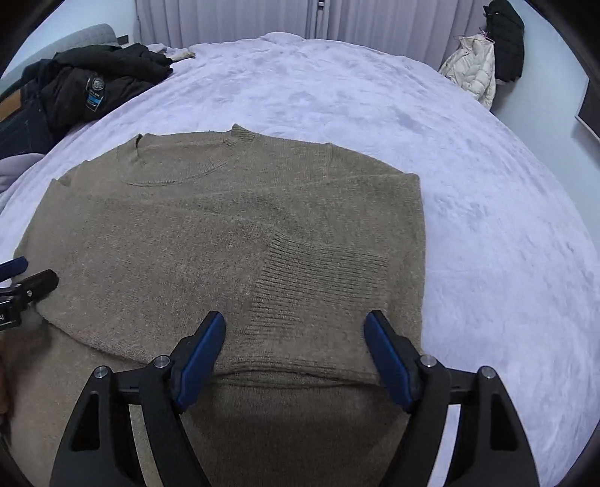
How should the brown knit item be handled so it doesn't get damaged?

Grip it gently and avoid pulling hard, so the knit doesn't stretch or snag.

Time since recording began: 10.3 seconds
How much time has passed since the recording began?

10.3 seconds have passed since the recording began.

What distance is the spot at (323, 109) from the camera at? Report lengths in mm. Just the number.

256

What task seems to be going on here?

Folding a sweater

Work out how far the ribbed cuff at (311, 277) is from the camera's viewpoint. Report lengths in mm. Just the number.

132

Can you tell how far the spot at (341, 211) is from the camera? Report lengths in mm. Just the number.

158

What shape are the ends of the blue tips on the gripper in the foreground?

The ends of the blue tips are rounded.

